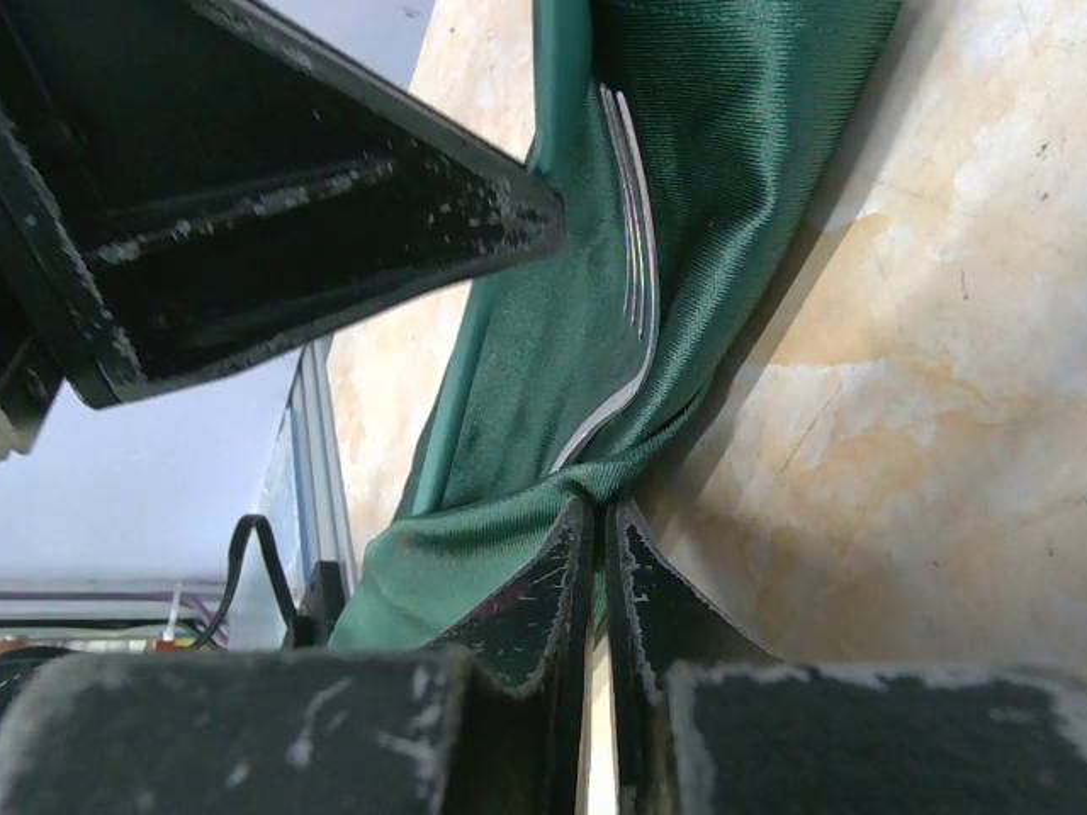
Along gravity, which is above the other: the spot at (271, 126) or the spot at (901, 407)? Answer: It's the spot at (271, 126).
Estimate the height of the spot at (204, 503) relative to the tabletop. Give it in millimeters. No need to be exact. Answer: It's 41 mm up.
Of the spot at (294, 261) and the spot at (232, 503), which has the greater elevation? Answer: The spot at (294, 261) is higher.
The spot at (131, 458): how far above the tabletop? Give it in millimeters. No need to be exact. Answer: Its height is 95 mm.
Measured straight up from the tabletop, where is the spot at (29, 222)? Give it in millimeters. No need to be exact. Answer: It's 110 mm up.
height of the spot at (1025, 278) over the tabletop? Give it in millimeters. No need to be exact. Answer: Its height is 0 mm.
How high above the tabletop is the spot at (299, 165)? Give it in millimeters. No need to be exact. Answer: It's 78 mm up.
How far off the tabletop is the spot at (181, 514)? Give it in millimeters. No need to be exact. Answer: It's 55 mm up.
